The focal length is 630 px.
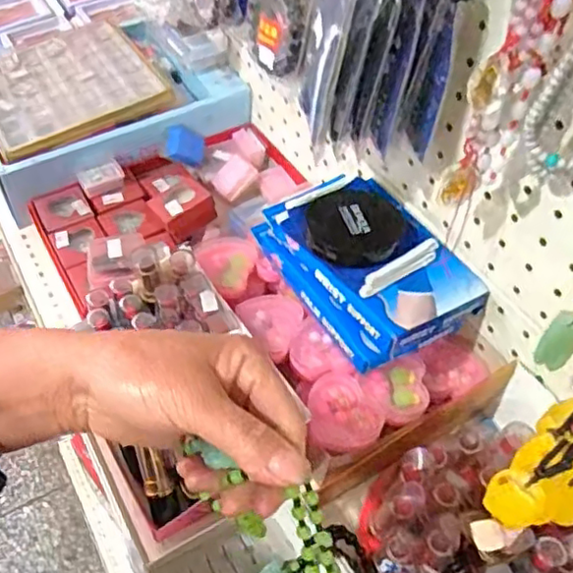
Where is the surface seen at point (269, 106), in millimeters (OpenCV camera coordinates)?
(-24, -186, 665)

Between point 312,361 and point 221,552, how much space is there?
158mm

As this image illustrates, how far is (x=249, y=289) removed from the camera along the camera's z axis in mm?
553

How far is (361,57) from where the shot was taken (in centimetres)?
41.5

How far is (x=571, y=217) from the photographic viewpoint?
16.10 inches

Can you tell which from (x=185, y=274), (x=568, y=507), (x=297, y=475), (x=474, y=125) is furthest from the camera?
(x=185, y=274)

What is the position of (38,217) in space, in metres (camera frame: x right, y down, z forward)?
(-0.255, -0.069, 0.608)

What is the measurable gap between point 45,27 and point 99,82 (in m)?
0.192

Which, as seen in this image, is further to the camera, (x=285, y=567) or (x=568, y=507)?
(x=285, y=567)

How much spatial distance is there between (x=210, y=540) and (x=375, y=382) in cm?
16.9

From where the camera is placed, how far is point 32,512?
4.125 ft

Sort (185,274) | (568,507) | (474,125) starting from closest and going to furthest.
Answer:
(568,507) → (474,125) → (185,274)

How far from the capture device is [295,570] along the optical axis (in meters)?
0.412

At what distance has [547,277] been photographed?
17.56 inches

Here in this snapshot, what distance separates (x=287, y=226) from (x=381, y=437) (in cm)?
17.9

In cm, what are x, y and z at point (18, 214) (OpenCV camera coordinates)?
(-28.3, -7.4, 62.1)

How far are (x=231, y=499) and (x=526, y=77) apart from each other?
0.256 metres

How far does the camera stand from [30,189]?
0.610 m

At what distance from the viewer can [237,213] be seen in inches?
24.37

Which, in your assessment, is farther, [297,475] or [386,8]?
[386,8]

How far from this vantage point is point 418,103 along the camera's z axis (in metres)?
0.445

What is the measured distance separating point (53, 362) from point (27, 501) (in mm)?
1153
